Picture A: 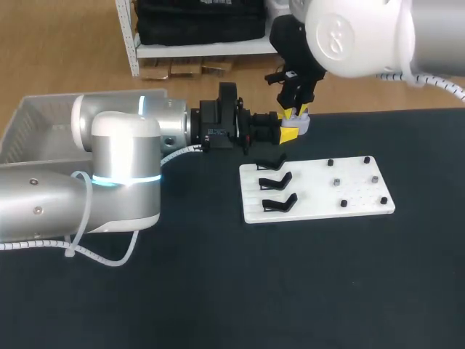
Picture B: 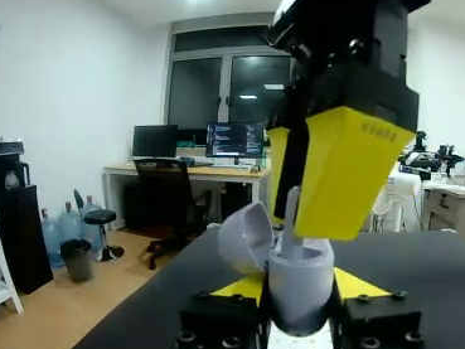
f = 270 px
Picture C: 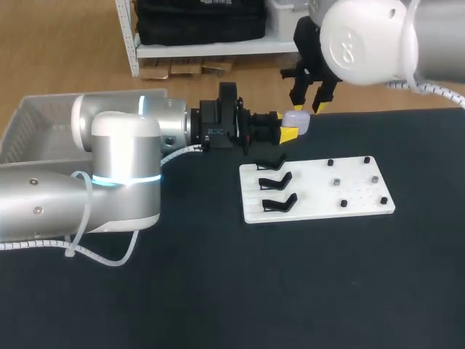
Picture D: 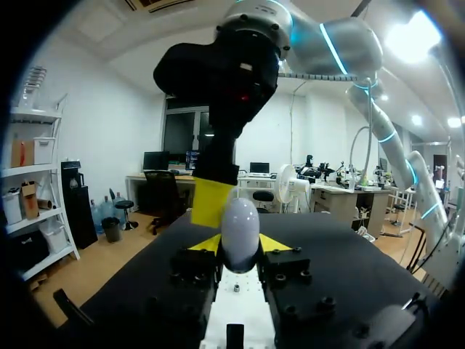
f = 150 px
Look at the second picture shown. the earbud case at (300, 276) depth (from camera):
0.08 meters
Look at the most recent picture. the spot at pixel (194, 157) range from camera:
2.38 meters
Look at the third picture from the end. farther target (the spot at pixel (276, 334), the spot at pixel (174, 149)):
The spot at pixel (174, 149)
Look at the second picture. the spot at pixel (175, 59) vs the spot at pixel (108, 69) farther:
The spot at pixel (175, 59)
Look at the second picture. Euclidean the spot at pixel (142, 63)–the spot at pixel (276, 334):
3.31 meters
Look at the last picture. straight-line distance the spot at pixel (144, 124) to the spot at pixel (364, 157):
4.60 meters
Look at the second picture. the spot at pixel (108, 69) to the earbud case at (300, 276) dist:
2.96 meters
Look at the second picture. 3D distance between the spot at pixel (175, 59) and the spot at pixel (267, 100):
1.39 meters
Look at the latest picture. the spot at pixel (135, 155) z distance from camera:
2.31 meters
